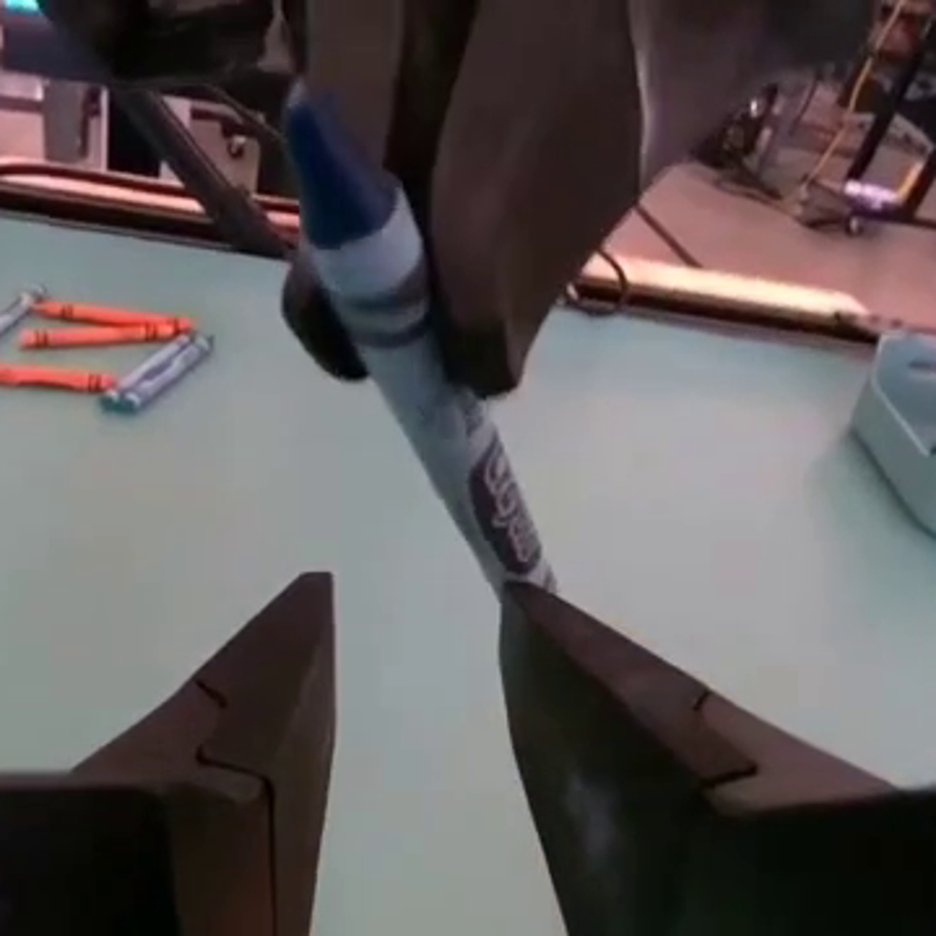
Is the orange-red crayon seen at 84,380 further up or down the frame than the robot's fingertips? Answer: up
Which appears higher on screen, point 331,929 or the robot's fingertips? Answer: the robot's fingertips
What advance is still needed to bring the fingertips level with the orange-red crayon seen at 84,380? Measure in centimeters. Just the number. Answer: 32.7
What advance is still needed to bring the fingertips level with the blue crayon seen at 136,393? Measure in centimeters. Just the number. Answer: 32.2
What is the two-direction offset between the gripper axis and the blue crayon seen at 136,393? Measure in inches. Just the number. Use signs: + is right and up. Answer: (-4.7, -2.3)
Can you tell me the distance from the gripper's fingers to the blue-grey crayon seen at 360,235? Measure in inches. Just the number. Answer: 2.2
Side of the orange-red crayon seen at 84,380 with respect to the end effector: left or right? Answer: left
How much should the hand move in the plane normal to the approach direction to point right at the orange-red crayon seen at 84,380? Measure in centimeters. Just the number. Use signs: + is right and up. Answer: (-14.7, -5.4)
